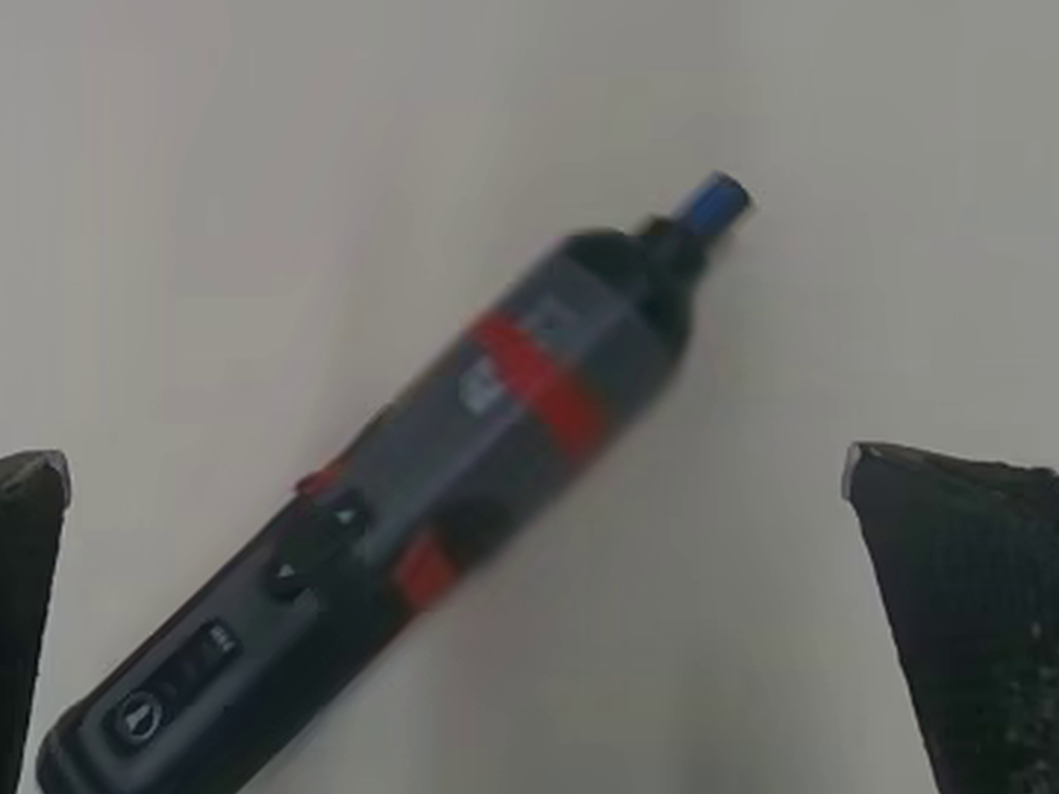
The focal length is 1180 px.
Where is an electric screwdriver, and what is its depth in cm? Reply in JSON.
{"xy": [492, 433], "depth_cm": 21.2}
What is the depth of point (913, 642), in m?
0.093
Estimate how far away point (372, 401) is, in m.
0.252
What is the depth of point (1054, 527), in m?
0.074
